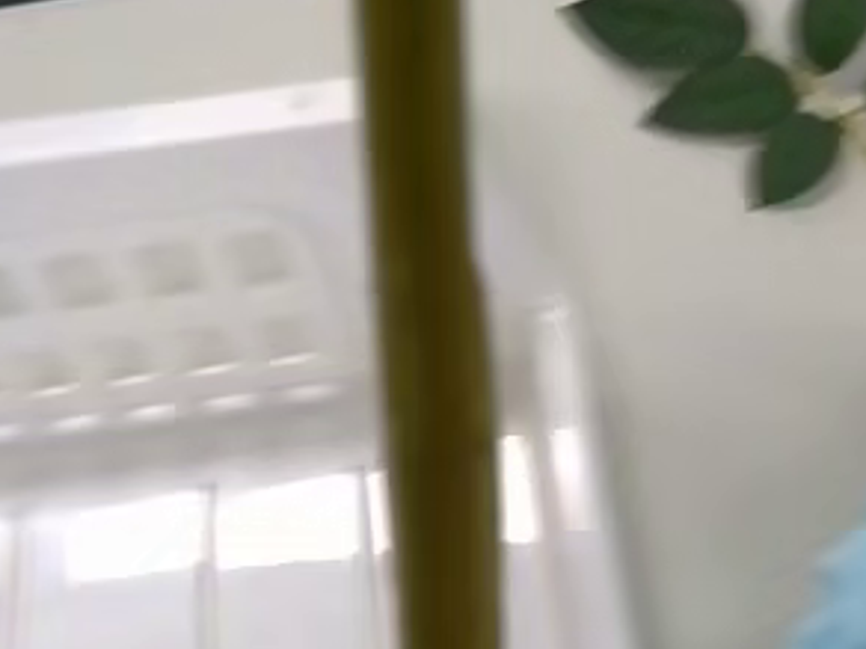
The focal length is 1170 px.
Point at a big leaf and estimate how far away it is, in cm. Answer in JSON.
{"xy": [648, 22], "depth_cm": 44.7}
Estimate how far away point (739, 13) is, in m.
0.44
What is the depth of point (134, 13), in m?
0.47
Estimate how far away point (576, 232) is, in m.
0.41
